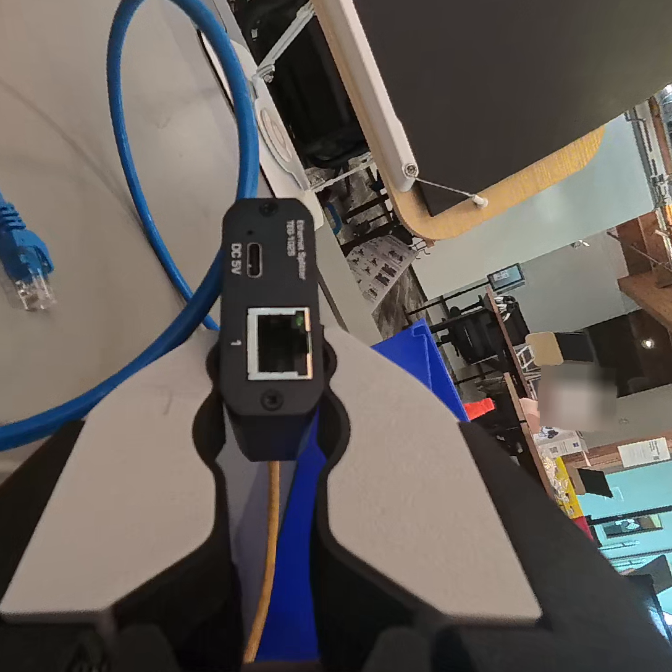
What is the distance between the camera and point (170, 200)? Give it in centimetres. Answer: About 31.6 cm.
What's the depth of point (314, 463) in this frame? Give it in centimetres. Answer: 32.1 cm from the camera.
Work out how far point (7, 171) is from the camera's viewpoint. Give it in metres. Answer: 0.196 m or so.
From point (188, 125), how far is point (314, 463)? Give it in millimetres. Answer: Best guess: 275 mm.
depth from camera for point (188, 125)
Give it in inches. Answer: Point (188, 125) sits about 15.3 in away.
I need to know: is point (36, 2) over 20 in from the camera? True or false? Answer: False.
